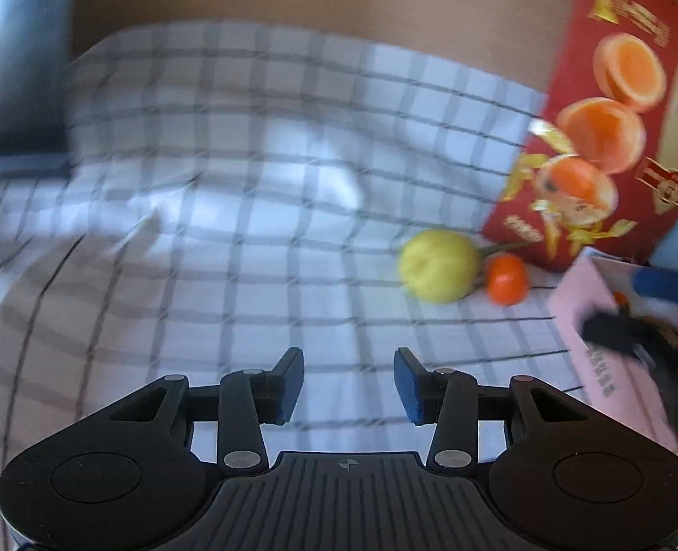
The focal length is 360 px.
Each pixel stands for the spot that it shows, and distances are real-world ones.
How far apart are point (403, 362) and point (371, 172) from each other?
0.681 feet

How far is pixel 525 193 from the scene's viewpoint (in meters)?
0.31

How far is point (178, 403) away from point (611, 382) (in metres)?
0.30

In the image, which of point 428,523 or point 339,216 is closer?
point 428,523

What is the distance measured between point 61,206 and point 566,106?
0.46 m

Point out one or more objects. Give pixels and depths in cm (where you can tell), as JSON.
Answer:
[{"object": "small orange", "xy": [507, 279], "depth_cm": 27.5}, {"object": "tall red box", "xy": [609, 121], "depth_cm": 22.9}, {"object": "dark monitor", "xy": [12, 49]}, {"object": "checked cloth", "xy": [231, 202], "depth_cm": 26.6}, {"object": "pink box", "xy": [604, 374], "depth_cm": 22.6}, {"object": "yellow lemon", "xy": [439, 267], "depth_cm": 25.2}]

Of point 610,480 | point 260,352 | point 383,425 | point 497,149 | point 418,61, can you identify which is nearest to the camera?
point 610,480

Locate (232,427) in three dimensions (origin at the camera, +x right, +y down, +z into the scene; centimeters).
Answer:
(-2.3, 3.3, 7.0)

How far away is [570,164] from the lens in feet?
0.89

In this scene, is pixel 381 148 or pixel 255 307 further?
pixel 381 148

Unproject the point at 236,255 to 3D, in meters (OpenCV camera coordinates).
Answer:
(-0.081, -0.015, 0.275)

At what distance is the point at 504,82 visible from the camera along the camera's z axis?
29.6 cm

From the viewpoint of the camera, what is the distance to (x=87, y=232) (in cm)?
23.3

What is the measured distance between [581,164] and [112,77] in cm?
43.4

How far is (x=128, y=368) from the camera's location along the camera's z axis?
0.636 ft

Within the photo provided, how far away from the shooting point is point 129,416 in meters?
0.07

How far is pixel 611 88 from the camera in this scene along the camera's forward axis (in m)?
0.21

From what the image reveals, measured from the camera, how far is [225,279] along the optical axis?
0.26 meters
